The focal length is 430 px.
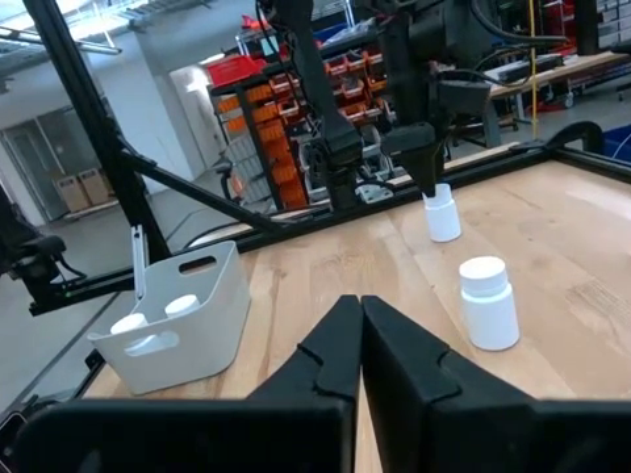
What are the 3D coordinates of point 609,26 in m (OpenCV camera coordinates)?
(1.679, -1.197, 2.420)

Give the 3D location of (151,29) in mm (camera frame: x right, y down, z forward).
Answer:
(-1973, -2494, 5106)

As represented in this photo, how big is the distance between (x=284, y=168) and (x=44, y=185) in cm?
393.5

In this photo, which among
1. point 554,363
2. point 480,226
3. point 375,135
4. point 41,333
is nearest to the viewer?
point 554,363

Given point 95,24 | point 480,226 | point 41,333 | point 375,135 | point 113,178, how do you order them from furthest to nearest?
1. point 95,24
2. point 41,333
3. point 375,135
4. point 113,178
5. point 480,226

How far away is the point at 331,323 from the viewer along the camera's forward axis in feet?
0.279

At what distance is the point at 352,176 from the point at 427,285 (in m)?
0.322

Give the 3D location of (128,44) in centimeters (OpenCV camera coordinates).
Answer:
(-228.6, -234.9, 516.6)

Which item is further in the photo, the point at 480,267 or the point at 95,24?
the point at 95,24

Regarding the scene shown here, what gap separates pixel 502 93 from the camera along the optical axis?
7.920 feet

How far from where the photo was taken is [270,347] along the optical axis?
47.3cm

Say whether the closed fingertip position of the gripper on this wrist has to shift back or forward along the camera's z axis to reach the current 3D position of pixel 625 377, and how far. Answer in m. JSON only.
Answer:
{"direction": "forward", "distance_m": 0.186}

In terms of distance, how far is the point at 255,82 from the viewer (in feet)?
8.843

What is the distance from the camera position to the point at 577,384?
302mm

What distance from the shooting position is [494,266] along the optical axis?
0.344 metres

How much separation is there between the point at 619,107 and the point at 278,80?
302.4 cm

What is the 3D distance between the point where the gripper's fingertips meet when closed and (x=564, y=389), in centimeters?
27.1

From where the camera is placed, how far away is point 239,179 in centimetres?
329.4

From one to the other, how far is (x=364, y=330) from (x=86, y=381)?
1.816 ft

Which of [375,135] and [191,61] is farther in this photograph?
[191,61]

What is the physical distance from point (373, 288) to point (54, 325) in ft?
11.411

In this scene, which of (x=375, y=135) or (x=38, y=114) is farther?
(x=38, y=114)

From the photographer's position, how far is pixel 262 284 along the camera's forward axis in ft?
2.087

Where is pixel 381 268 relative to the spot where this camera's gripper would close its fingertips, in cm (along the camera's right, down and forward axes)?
(7.8, 2.4, 45.6)

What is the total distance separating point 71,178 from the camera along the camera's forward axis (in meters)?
5.318

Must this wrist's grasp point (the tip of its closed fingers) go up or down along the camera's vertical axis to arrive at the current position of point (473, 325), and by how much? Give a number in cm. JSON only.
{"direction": "down", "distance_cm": 5.7}

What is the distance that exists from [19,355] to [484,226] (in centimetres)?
333.3
